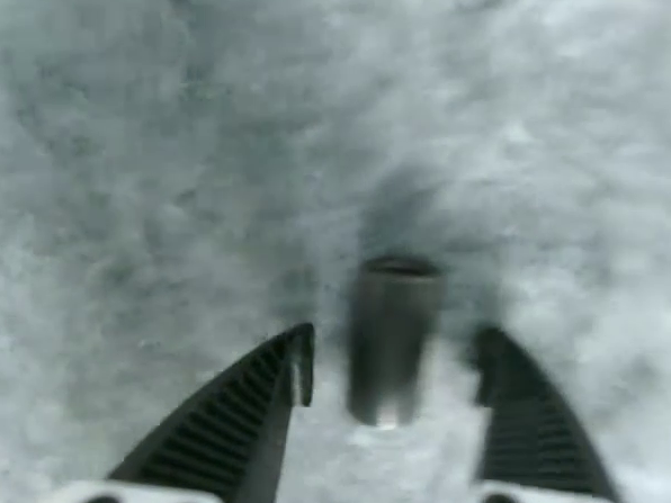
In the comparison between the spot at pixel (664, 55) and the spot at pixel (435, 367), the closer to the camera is the spot at pixel (664, 55).
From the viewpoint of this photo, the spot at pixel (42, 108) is 112 mm away.
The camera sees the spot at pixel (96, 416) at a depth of 134 mm.
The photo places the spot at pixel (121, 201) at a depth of 116 mm.
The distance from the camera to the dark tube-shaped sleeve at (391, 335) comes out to 111 mm.
